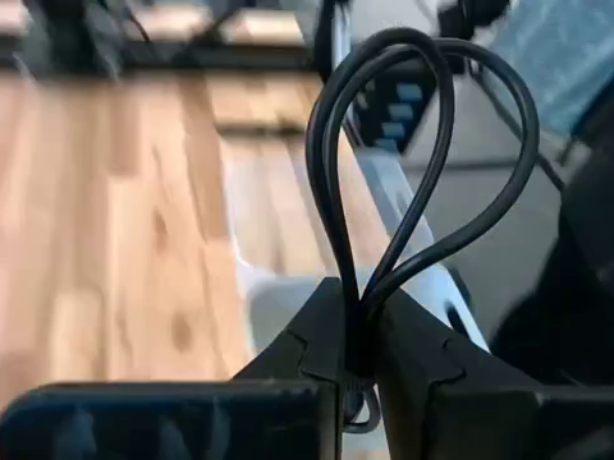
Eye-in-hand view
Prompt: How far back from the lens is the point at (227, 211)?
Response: 0.49m

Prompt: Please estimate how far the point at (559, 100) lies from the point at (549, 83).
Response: 0.10m

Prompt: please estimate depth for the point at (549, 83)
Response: 2.14m

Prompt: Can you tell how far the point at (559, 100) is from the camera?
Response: 2.13m

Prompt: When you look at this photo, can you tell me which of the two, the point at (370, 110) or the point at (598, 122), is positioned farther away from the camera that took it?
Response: the point at (598, 122)

